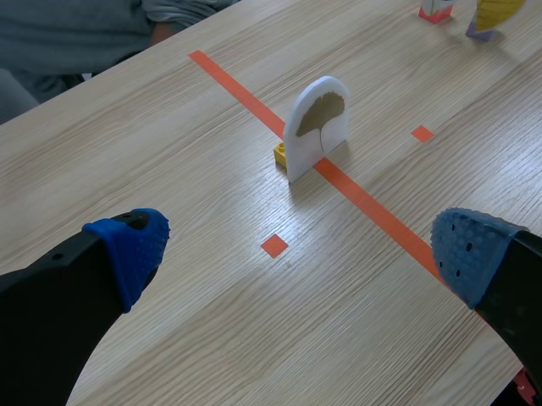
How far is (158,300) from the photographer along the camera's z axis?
0.313 meters

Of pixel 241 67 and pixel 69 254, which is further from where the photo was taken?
pixel 241 67

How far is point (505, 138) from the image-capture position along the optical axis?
0.358m

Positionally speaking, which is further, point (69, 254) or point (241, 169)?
point (241, 169)

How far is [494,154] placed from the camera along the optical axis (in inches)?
13.78

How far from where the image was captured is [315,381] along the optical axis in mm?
268

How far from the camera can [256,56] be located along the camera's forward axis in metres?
0.464

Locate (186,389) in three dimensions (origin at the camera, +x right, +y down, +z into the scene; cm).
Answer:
(-7.3, 15.0, 27.5)

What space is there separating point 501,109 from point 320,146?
0.218 m

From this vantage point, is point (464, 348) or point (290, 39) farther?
point (290, 39)

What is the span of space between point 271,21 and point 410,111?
10.16 inches

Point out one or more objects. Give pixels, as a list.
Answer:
- small yellow block (279, 154)

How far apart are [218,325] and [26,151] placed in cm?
34.6

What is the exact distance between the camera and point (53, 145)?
1.392 feet

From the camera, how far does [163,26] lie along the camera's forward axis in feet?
2.134

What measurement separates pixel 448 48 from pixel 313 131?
0.255m

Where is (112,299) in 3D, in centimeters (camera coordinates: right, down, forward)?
(-4.2, 2.3, 8.5)

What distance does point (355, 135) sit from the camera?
0.380m
